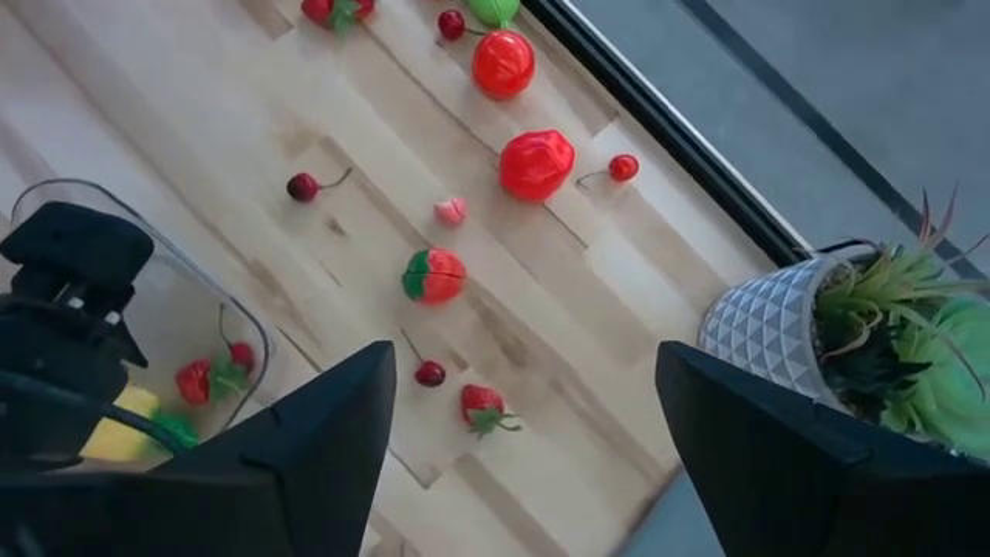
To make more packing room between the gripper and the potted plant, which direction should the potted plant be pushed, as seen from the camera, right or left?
right
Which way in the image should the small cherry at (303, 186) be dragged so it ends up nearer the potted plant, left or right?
right
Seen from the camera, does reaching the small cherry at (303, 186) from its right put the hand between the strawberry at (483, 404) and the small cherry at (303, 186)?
yes
